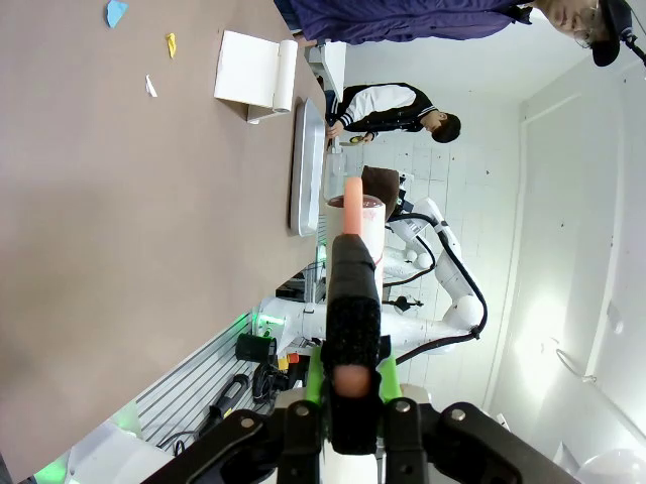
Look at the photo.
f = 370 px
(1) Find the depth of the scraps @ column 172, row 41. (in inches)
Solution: around 12.6 in
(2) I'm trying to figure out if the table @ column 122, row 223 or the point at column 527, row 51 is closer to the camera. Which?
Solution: the table @ column 122, row 223
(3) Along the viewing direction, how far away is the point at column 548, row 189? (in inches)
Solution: around 112.9 in
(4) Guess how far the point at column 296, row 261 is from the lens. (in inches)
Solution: around 40.5 in
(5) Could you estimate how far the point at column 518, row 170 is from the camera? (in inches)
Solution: around 141.0 in
